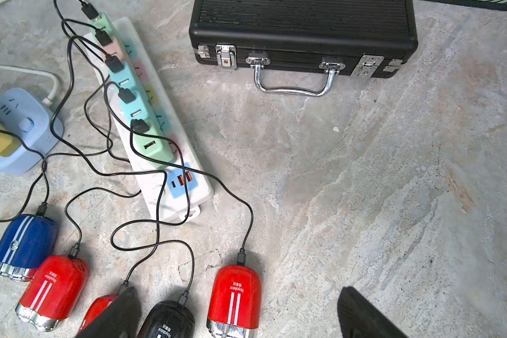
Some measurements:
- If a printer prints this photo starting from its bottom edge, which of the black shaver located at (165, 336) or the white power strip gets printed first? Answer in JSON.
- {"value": "the black shaver"}
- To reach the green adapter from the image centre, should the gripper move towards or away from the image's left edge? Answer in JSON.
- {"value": "towards"}
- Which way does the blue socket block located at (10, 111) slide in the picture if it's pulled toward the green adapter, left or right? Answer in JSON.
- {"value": "right"}
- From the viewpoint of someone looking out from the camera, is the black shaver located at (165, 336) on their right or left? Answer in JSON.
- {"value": "left"}
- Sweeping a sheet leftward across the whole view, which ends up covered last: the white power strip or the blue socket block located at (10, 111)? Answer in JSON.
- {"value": "the blue socket block"}
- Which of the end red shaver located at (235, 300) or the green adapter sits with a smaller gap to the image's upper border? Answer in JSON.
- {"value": "the green adapter"}
